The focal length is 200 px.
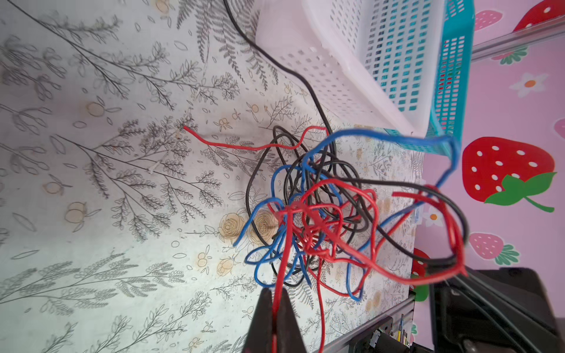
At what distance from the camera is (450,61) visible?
19.00 inches

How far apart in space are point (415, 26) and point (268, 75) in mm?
248

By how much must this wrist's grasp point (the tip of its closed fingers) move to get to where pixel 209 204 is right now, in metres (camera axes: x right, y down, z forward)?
(-0.062, -0.034, 0.098)

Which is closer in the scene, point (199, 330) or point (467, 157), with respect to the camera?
point (199, 330)

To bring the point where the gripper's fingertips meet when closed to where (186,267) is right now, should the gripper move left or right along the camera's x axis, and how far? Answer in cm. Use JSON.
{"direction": "left", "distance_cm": 8.0}

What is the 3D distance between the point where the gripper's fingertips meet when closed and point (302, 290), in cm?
21.8

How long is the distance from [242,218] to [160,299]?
97 millimetres

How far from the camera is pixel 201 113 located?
0.596ft

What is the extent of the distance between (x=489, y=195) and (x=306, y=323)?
2.067ft

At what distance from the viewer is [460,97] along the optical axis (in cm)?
45.5

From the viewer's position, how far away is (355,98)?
21.0 centimetres

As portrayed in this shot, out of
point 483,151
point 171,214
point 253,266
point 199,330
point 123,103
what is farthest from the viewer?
point 483,151

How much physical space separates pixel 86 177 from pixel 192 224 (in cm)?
8.1

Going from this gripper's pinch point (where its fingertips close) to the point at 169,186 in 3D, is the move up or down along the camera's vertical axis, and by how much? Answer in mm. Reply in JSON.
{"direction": "up", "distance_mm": 50}

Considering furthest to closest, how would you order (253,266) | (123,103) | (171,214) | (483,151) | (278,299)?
(483,151), (253,266), (171,214), (123,103), (278,299)

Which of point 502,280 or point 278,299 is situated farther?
point 502,280

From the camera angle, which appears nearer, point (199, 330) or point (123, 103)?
point (123, 103)

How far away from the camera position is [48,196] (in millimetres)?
125

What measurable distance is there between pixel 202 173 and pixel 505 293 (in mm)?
238

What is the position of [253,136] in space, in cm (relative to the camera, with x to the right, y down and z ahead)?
(-2.4, -5.0, 21.8)

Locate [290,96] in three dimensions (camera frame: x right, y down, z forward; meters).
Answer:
(0.021, -0.106, 0.251)

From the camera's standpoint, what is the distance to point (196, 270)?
7.39 inches

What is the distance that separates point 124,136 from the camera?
0.148 m

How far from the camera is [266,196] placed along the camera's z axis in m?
0.235

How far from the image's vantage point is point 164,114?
16.3 cm

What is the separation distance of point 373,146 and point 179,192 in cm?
37.5

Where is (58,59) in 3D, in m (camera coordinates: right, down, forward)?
(-0.136, -0.075, 0.125)
